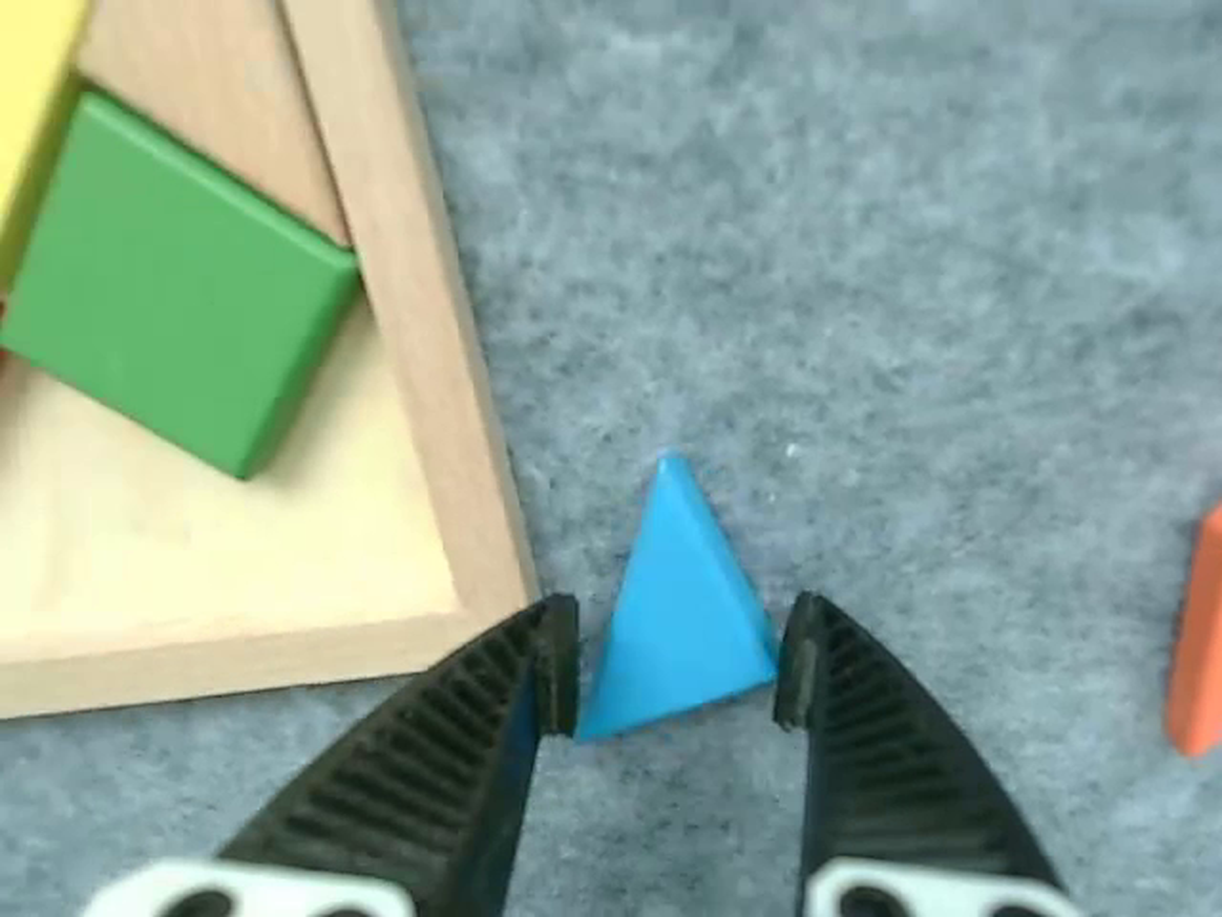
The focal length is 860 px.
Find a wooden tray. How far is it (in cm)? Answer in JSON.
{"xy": [430, 383], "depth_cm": 10.9}
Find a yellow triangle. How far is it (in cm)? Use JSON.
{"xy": [23, 86], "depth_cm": 9.7}
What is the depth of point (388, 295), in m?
0.105
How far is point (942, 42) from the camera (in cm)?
9.9
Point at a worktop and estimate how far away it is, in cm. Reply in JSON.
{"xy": [860, 230], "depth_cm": 10.7}
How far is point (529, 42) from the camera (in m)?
0.102
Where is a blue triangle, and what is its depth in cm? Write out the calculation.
Position in the image: (678, 612)
Endpoints: (620, 593), (773, 640)
Span in pixels = √((773 − 620)² + (640 − 593)²) = 160 px
Physical span ≈ 2.2 cm
Distance = focal length × physical span / span in pixels = 860 × 2.2 / 160 = 11.8 cm
